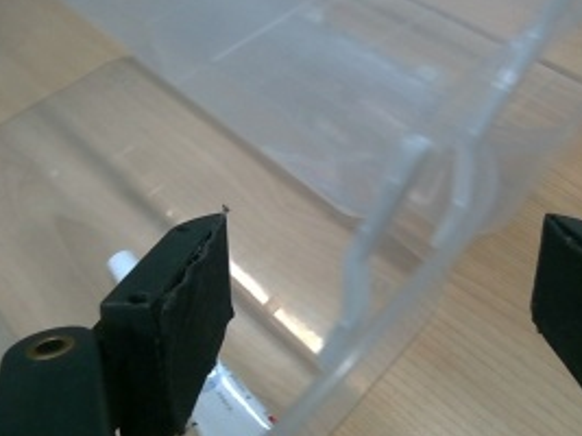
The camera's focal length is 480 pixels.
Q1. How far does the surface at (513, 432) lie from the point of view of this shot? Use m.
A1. 0.203

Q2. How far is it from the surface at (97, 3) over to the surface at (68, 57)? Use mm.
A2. 75

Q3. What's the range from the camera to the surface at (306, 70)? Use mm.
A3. 350

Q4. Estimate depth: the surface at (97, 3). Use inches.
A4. 17.0

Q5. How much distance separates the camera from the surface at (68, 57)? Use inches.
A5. 15.3

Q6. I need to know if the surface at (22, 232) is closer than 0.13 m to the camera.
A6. No.

